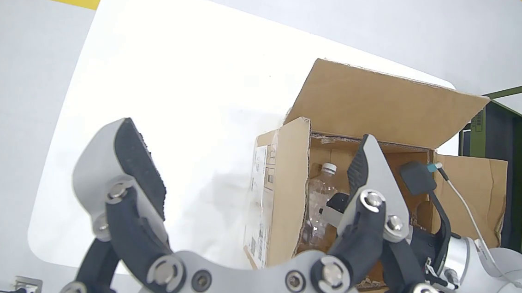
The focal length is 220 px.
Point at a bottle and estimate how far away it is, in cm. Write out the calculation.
Pixel: (321, 189)
Edge pixels: (321, 243), (322, 164)
Apparent span = sqrt((322 - 321)^2 + (243 - 164)^2) = 79 px
Physical span: about 15.3 cm
Distance from the camera = focal length * physical span / apparent span = 220 * 15.3 / 79 = 42.6 cm
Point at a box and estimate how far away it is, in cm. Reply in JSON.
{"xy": [341, 102], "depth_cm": 29.6}
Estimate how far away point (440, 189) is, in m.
0.38
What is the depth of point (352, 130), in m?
0.34
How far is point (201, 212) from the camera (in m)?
0.44
